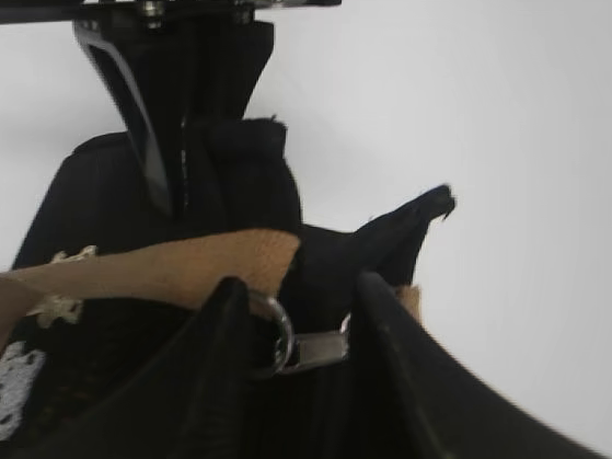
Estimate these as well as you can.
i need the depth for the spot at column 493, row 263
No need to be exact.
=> Roughly 46cm.
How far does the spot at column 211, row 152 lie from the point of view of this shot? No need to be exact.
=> Roughly 17cm.
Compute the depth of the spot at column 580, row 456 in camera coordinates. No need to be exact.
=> Roughly 6cm.
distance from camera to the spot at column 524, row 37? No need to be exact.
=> Roughly 51cm.
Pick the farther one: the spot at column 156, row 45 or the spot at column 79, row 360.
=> The spot at column 79, row 360.
